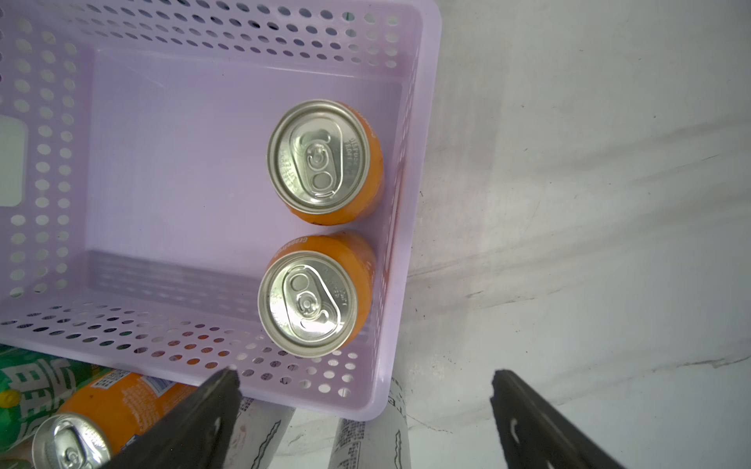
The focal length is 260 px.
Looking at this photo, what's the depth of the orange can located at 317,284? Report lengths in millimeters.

139 mm.

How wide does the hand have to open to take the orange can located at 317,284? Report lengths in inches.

2.4 in.

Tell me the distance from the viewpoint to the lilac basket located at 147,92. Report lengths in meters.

0.257 m.

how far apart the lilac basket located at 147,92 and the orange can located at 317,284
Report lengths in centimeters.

27.0 cm.

